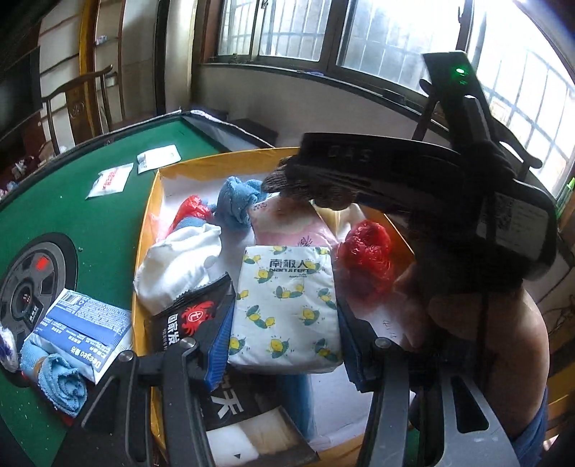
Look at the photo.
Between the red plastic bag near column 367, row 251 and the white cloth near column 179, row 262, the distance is 6.1 inches.
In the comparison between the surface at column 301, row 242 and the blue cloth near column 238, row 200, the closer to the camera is the surface at column 301, row 242.
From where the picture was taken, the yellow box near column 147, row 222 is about 7.1 inches away.
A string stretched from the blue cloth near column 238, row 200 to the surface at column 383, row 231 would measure 5.6 inches.
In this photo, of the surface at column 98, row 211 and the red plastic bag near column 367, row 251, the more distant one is the surface at column 98, row 211.
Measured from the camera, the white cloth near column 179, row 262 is 5.9 inches away.
